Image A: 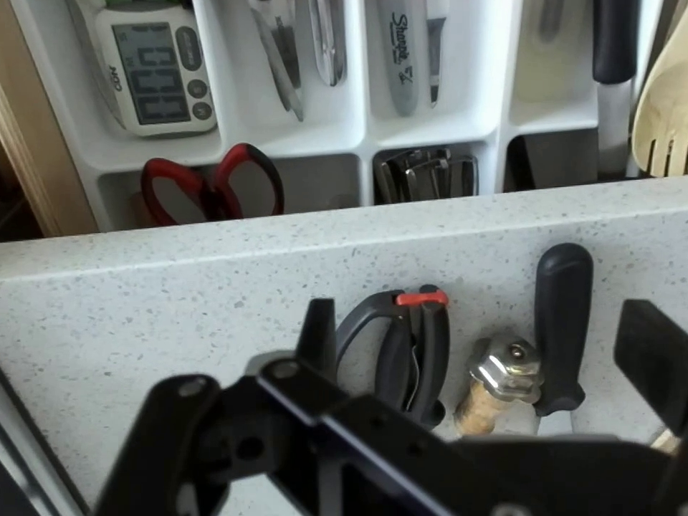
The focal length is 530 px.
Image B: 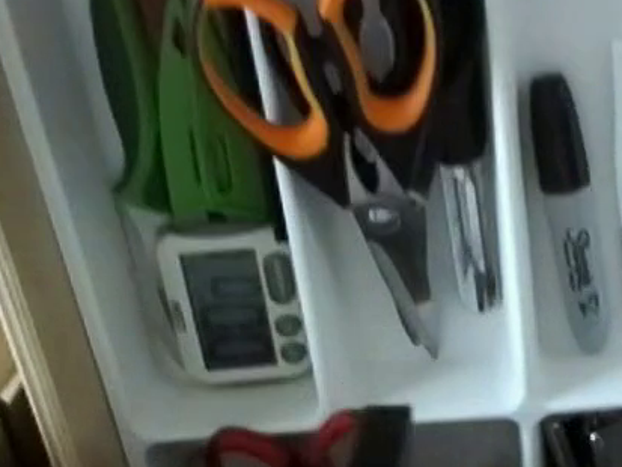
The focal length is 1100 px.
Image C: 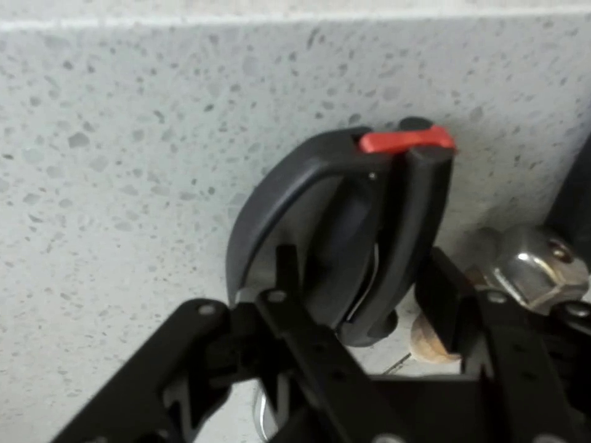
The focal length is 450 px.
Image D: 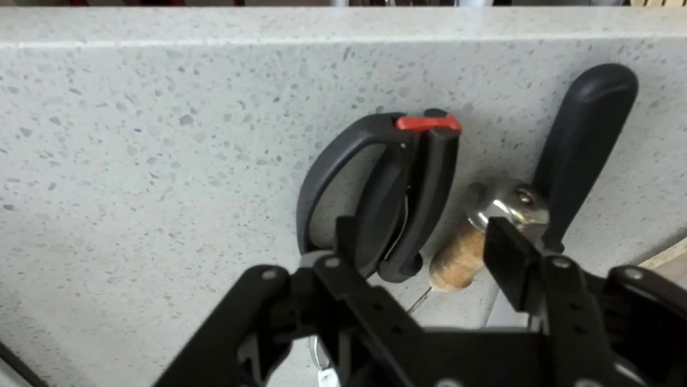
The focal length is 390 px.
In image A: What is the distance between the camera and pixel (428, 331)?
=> 27.8 cm
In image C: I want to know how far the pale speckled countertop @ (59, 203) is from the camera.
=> 13.5 cm
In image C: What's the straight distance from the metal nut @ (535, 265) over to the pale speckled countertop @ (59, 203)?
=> 15.9 cm
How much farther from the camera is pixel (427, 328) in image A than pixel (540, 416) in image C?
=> 20.1 cm
